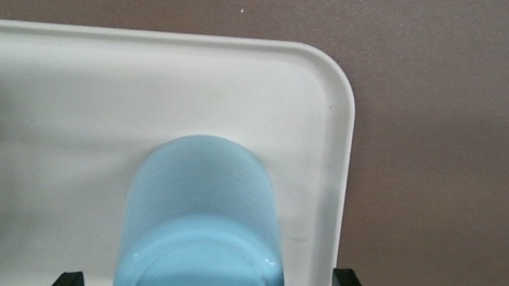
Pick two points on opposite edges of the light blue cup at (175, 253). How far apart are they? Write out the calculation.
Actual size: about 5.2 cm
Edge pixels: (118, 253), (281, 253)
Size in pixels = 281 - 118 = 163 px
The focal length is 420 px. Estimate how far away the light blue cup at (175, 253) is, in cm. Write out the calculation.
Depth = focal length * actual size / size in pixels = 420 * 5.2 / 163 = 13.4 cm
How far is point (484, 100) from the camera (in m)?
0.220
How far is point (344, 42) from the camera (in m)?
0.207
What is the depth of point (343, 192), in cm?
21.6
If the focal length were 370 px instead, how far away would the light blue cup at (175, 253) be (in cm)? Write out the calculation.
Depth = focal length * actual size / size in pixels = 370 * 5.2 / 163 = 11.8 cm
